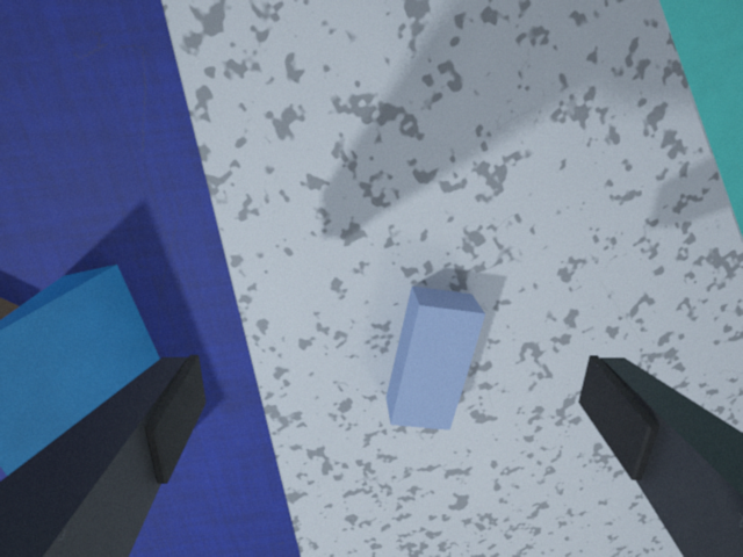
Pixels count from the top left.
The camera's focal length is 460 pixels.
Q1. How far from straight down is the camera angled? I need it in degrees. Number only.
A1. 23

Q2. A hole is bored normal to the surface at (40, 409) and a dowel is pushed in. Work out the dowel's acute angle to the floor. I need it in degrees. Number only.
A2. 19

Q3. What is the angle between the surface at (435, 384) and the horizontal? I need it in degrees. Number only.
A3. 0

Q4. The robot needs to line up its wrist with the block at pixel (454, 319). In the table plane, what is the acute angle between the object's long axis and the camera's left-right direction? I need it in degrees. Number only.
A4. 80

